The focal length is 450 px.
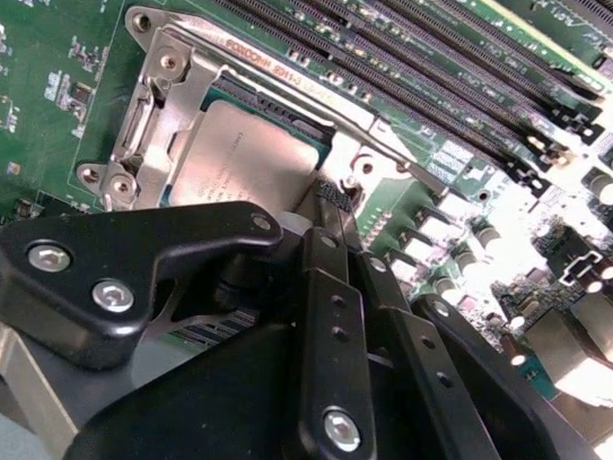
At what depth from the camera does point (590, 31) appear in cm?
13.3

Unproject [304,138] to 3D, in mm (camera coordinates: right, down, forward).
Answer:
(-1, -30, 146)

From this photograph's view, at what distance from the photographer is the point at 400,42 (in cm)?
13.2

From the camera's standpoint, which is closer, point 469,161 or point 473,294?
point 469,161

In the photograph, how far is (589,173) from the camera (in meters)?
0.156

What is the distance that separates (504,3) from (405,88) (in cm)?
3.5

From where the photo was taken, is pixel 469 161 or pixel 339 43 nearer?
pixel 339 43

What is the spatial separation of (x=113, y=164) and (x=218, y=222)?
0.066 m

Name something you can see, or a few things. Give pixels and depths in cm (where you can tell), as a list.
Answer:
- thin wire locking lever (375, 145)
- cpu cover (163, 86): 13.8 cm

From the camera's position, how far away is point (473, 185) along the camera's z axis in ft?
0.521

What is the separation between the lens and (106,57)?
13.6 cm

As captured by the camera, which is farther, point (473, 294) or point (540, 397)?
point (473, 294)

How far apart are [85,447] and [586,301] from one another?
0.188m

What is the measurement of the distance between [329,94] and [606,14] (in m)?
0.078

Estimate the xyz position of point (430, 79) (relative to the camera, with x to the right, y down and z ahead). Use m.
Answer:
(0.038, -0.046, 0.138)

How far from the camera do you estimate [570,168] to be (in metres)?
0.136

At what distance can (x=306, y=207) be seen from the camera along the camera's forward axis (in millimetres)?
149

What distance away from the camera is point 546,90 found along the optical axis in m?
0.140
